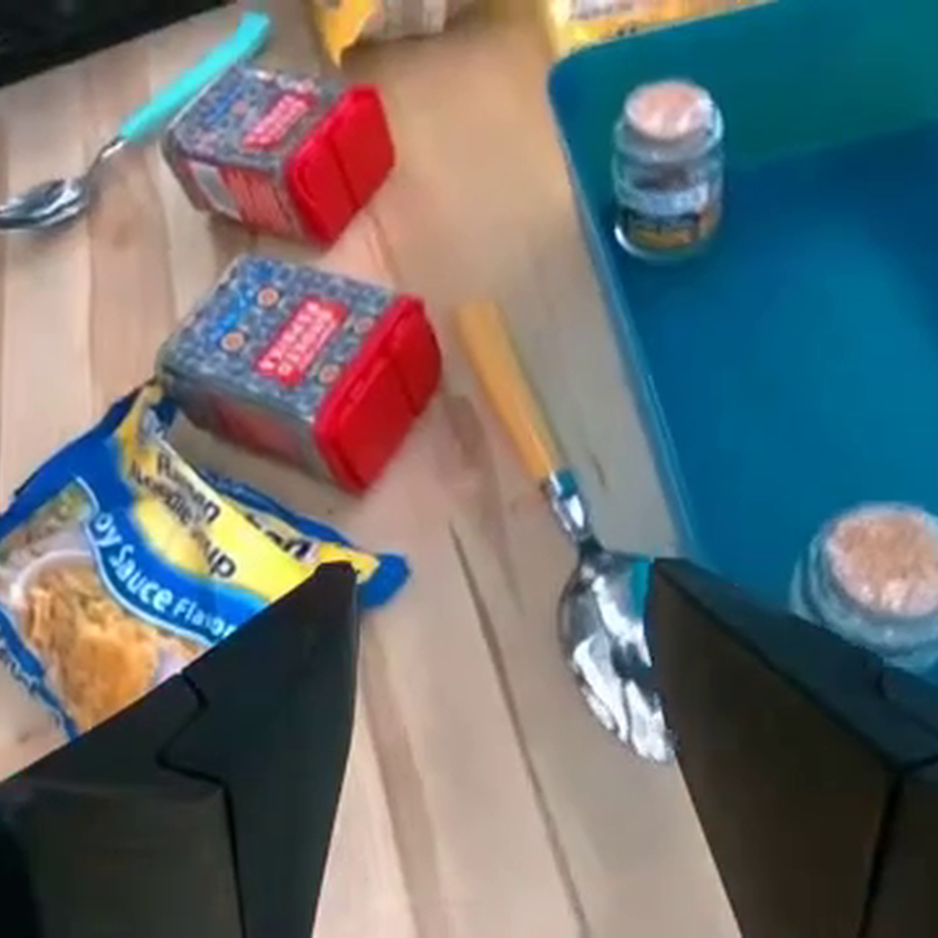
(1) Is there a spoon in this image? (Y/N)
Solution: Y.
